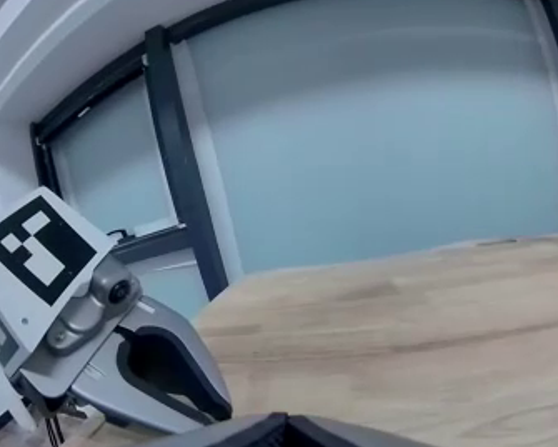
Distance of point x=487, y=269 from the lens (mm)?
382 millimetres
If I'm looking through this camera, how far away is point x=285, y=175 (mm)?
1022 millimetres
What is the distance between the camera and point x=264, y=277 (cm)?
65.0 centimetres
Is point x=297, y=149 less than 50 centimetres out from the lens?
nope
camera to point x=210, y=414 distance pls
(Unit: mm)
148 millimetres
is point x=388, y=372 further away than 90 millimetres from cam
yep
